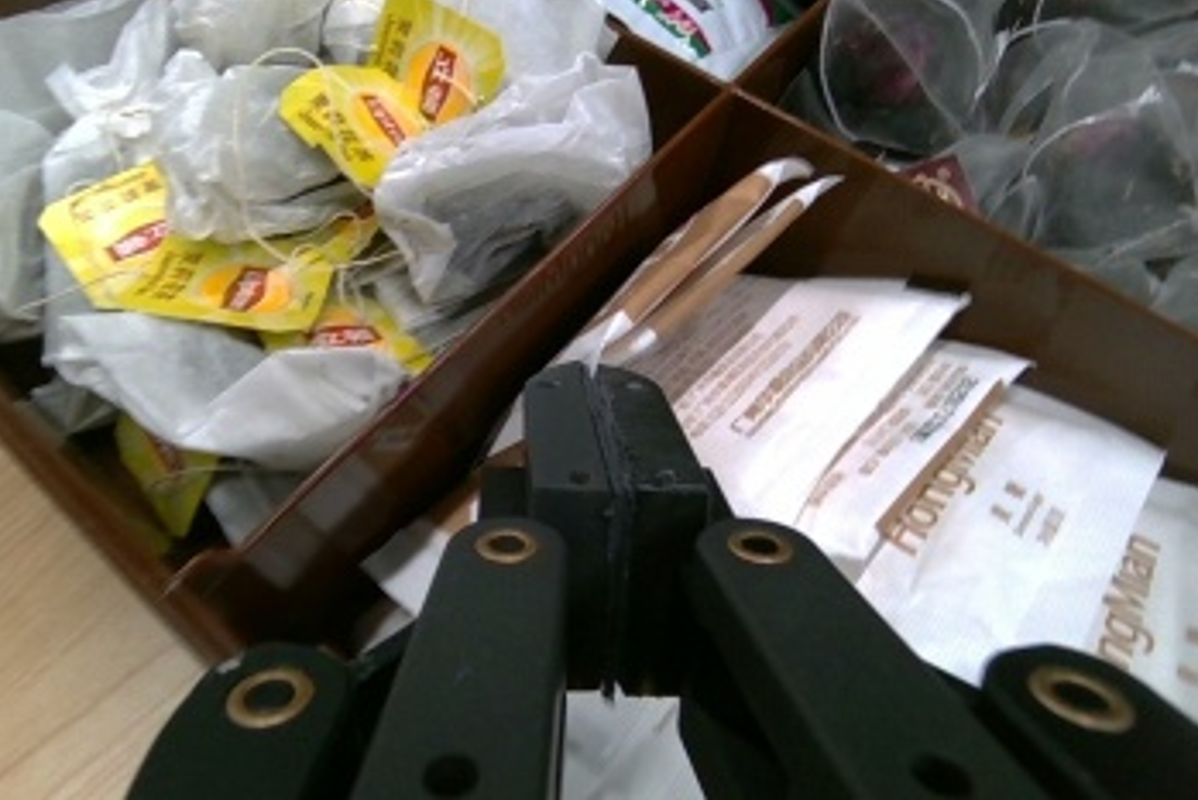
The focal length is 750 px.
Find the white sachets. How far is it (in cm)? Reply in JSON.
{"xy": [894, 441], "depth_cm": 11.8}
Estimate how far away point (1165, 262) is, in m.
0.143
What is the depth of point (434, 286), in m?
0.136
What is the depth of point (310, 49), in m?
0.153
